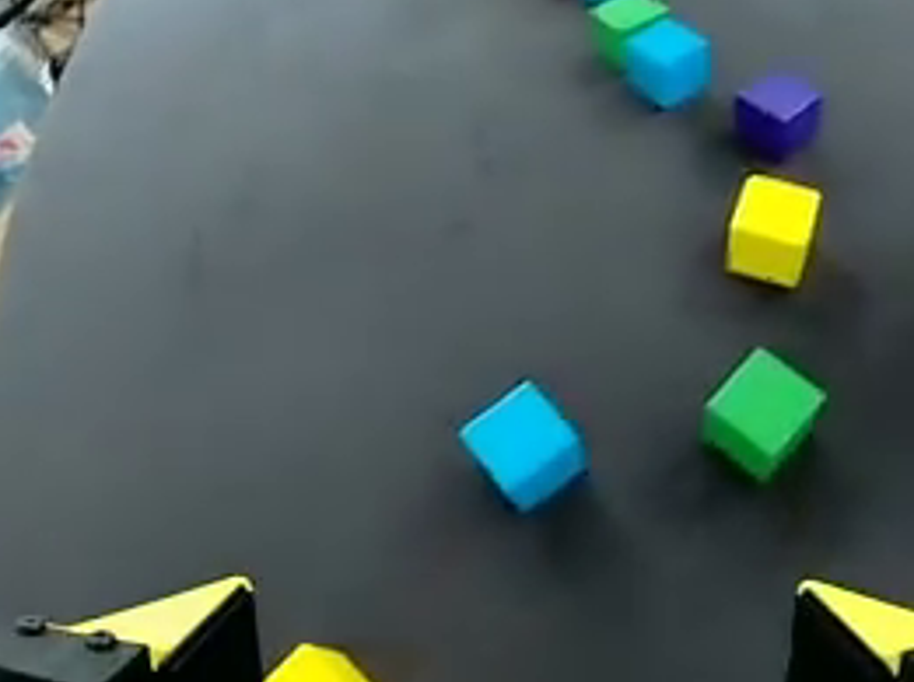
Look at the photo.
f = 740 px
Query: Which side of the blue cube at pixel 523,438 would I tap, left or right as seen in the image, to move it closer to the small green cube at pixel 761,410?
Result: left
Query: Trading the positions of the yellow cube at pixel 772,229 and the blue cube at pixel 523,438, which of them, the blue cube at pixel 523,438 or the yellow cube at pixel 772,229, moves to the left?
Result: the yellow cube
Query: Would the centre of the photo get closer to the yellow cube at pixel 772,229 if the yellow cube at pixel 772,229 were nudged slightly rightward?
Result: no
